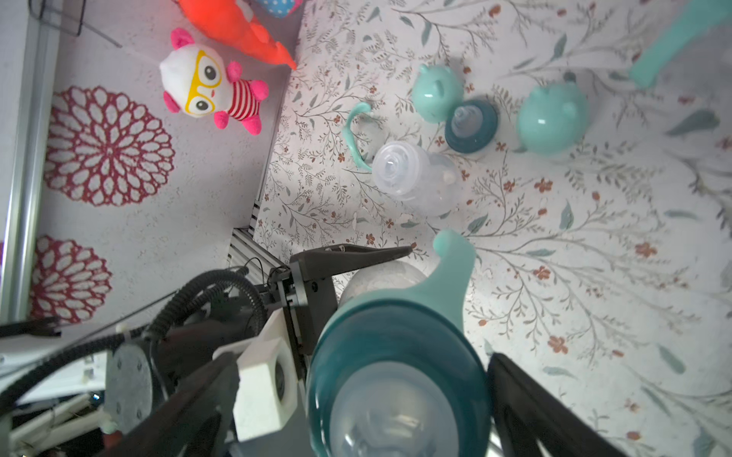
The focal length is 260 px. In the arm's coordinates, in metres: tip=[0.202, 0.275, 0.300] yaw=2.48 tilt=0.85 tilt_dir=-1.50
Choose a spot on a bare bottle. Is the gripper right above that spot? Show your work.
Bare bottle: pixel (415, 178)
Going straight down, the gripper lands at: (364, 369)
Error right in the picture ~ -0.051 m (measured in the arm's xy plane; from this camera angle, the point appears right of the landing spot)
Error up in the picture ~ 0.114 m
Picture right, in the arm's axes = (cos(yaw), sin(yaw)) = (cos(2.48), sin(2.48)) = (-0.789, 0.614)
Picture up, in the arm's axes = (-sin(yaw), cos(yaw)) = (-0.614, -0.789)
Move = error right * picture right + error up * picture up = -0.051 * (-0.789, 0.614) + 0.114 * (-0.614, -0.789) = (-0.030, -0.121) m
New position = tip + move = (0.202, 0.275) + (-0.030, -0.121) = (0.172, 0.154) m
Distance to move = sqrt((-0.030)**2 + (-0.121)**2) = 0.125 m
Lined up (within 0.02 m)? 0.125 >= 0.02, so no
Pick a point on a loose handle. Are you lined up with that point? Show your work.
Loose handle: pixel (350, 139)
Going straight down, the gripper lands at: (364, 369)
Error right in the picture ~ -0.191 m
Error up in the picture ~ 0.214 m
Picture right, in the arm's axes = (cos(yaw), sin(yaw)) = (cos(2.48), sin(2.48)) = (-0.789, 0.614)
Picture up, in the arm's axes = (-sin(yaw), cos(yaw)) = (-0.614, -0.789)
Move = error right * picture right + error up * picture up = -0.191 * (-0.789, 0.614) + 0.214 * (-0.614, -0.789) = (0.019, -0.286) m
New position = tip + move = (0.202, 0.275) + (0.019, -0.286) = (0.221, -0.011) m
Distance to move = sqrt(0.019**2 + (-0.286)**2) = 0.287 m
Lined up (within 0.02 m)? 0.287 >= 0.02, so no
